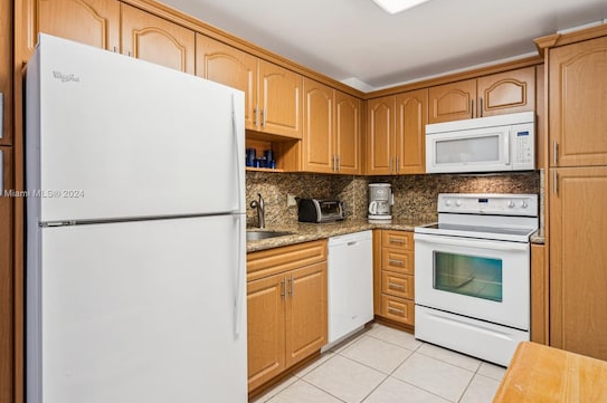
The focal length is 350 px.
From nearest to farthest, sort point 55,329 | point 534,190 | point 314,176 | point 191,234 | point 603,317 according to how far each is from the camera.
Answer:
point 55,329 → point 191,234 → point 603,317 → point 534,190 → point 314,176

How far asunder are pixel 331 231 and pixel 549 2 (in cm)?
188

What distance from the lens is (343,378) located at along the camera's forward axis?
2.18 meters

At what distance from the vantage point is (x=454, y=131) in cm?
276

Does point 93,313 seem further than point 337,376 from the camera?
No

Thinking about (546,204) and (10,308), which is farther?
(546,204)

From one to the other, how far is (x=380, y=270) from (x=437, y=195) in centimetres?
90

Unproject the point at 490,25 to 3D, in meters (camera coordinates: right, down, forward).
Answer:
(1.22, -1.16, 2.25)

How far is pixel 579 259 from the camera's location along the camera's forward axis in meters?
2.08

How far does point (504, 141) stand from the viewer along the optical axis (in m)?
2.53

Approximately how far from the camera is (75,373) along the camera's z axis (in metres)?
1.05

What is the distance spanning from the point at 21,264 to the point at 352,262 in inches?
79.6

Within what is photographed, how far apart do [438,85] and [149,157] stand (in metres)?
2.54

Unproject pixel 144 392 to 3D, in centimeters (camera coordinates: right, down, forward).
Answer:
(-56, 67, 121)

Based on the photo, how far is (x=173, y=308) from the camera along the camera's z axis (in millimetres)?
1286

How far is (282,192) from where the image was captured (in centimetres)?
300

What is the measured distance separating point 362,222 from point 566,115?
1634 millimetres

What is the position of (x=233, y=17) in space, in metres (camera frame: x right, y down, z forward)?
(-0.44, -1.14, 2.11)

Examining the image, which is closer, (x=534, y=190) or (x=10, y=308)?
(x=10, y=308)

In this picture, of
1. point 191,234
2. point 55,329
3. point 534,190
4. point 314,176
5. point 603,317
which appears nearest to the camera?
point 55,329

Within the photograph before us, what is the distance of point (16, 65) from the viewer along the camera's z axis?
3.80 ft

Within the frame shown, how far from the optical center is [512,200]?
2691mm

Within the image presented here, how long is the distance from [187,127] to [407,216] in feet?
8.48
